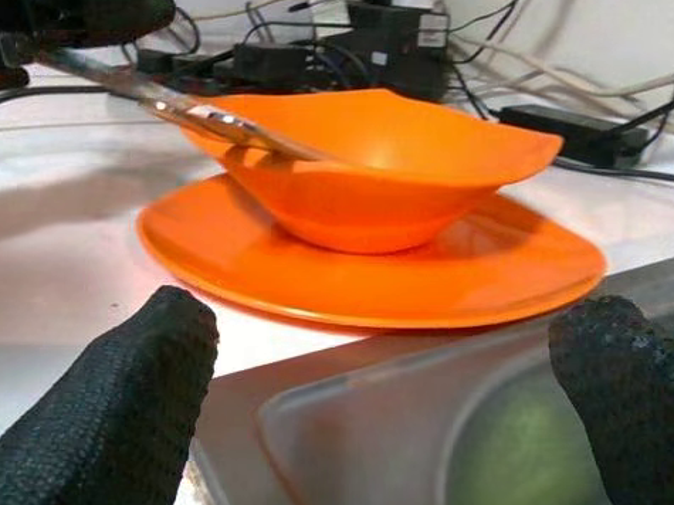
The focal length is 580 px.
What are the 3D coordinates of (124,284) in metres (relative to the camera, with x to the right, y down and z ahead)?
(-0.097, 0.015, 0.262)

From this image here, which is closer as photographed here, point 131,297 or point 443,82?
point 131,297

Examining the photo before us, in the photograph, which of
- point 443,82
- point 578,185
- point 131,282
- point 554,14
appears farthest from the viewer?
point 443,82

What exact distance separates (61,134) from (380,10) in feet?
1.26

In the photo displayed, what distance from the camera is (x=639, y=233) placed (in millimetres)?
377

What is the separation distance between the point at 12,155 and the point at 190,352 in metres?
0.42

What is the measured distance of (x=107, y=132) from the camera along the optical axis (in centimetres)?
50.1

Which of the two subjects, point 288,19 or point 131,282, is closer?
point 131,282

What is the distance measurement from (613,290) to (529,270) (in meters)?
0.05

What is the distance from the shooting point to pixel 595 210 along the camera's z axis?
0.41m

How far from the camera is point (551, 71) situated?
1.934 feet

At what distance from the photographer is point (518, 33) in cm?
65.5

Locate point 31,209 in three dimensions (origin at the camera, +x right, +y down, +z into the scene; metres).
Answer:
(-0.180, -0.025, 0.340)

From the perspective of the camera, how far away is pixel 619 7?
546mm

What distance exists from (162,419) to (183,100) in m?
0.17

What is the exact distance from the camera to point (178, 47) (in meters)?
0.75

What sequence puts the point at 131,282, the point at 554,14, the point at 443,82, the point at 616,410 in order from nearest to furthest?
1. the point at 616,410
2. the point at 131,282
3. the point at 554,14
4. the point at 443,82

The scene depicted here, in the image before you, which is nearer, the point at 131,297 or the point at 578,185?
the point at 131,297

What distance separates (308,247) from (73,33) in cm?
14.3

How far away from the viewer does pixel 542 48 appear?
2.073 ft

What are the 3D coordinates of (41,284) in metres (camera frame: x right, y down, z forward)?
(-0.134, 0.015, 0.260)

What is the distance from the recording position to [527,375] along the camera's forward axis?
238 mm

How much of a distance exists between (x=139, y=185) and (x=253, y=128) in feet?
0.67
